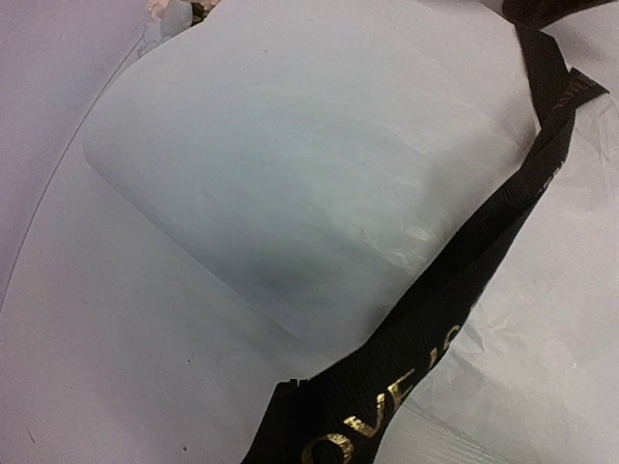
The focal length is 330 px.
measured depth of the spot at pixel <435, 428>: 13.3 cm.
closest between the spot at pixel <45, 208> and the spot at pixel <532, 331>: The spot at pixel <532, 331>.
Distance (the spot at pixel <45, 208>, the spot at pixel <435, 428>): 46.5 cm.
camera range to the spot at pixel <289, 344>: 17.5 cm.
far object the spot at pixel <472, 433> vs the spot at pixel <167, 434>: The spot at pixel <167, 434>.
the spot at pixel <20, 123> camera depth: 32.0 cm.
